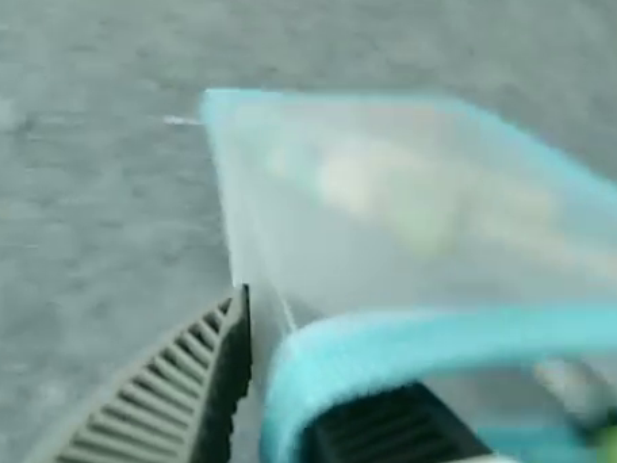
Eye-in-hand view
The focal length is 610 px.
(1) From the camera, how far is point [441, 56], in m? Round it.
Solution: 0.28
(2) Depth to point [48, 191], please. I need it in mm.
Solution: 242
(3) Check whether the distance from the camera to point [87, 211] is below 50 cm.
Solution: yes
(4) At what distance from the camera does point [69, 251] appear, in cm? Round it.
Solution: 23
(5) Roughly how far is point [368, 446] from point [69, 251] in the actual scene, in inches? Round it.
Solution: 7
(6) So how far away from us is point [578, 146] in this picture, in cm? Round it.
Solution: 26
